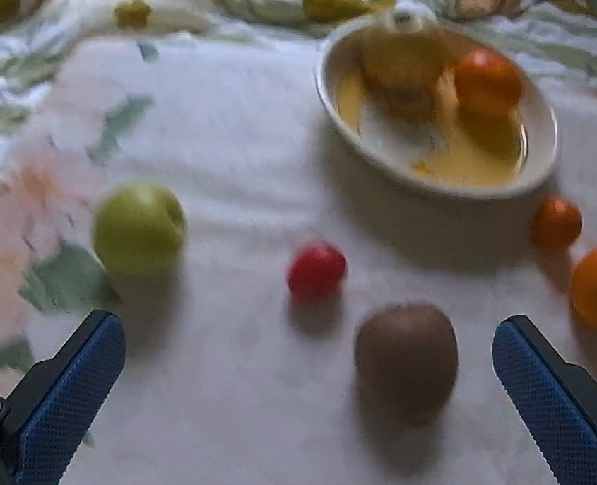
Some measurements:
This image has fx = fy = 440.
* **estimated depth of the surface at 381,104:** 32.6 cm
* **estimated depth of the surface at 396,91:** 32.3 cm
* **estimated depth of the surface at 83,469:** 19.0 cm
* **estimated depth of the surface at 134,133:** 30.2 cm
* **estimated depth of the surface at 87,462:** 19.3 cm
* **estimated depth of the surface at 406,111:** 32.6 cm
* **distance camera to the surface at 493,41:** 73.6 cm
